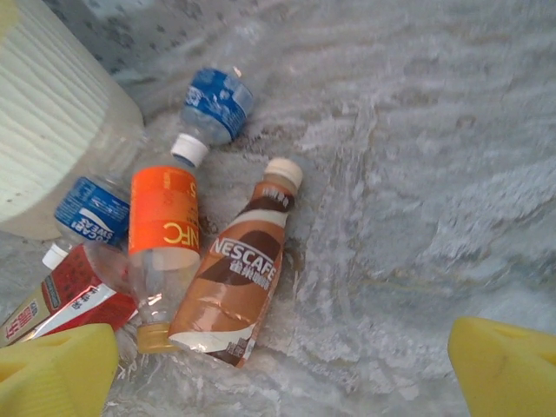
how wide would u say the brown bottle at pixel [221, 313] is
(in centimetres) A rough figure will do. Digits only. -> 5
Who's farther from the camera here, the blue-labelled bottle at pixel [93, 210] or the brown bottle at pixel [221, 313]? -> blue-labelled bottle
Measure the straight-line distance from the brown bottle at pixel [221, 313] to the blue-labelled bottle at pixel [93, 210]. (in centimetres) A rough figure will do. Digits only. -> 17
